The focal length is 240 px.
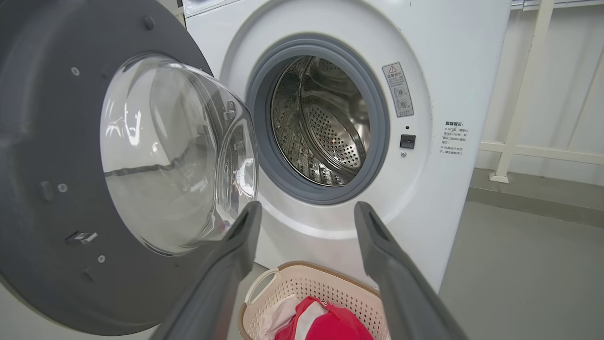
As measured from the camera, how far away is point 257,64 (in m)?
0.480

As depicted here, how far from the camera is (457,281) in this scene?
2.122 ft

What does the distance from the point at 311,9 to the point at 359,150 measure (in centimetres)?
49.0

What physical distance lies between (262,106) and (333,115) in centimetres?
32.1

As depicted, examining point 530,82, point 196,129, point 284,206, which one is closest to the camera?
point 196,129

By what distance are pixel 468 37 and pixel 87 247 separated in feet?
1.500

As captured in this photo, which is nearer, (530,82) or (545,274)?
(545,274)

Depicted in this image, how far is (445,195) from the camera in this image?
363 millimetres

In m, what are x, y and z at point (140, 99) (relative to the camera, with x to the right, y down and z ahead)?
(-0.158, -0.068, 0.223)

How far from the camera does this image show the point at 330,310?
1.618 ft

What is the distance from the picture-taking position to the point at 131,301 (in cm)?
23.7

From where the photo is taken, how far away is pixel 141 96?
0.226m

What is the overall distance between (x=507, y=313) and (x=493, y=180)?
2.066 ft

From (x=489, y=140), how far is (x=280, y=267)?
1.057 m

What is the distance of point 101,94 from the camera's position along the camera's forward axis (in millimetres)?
197

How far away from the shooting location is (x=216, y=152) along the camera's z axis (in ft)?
1.041

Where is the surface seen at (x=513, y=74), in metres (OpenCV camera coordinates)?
(0.838, -0.379, 0.911)

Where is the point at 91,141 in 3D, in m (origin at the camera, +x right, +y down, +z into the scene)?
(-0.175, -0.024, 0.187)

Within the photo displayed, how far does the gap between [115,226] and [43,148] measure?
0.086 metres

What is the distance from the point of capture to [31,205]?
157mm

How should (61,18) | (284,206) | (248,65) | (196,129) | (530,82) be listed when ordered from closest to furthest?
(61,18)
(196,129)
(248,65)
(284,206)
(530,82)

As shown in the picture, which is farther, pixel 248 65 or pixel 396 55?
pixel 248 65

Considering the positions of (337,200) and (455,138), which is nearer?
(455,138)
